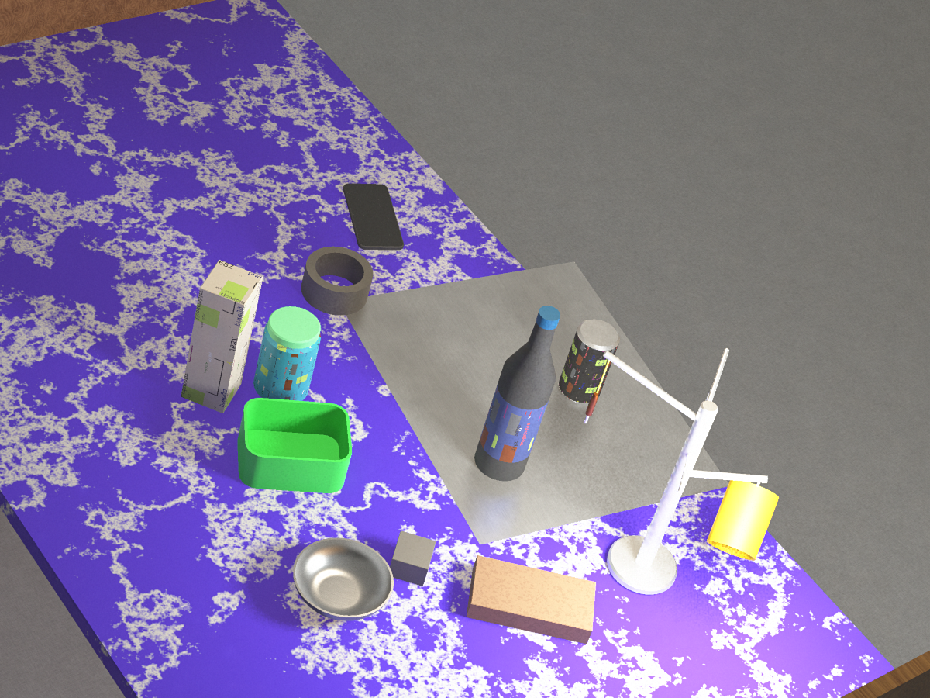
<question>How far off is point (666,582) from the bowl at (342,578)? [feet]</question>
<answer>1.5</answer>
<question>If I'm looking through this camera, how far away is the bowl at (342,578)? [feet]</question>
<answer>9.1</answer>
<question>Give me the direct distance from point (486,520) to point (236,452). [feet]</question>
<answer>1.2</answer>
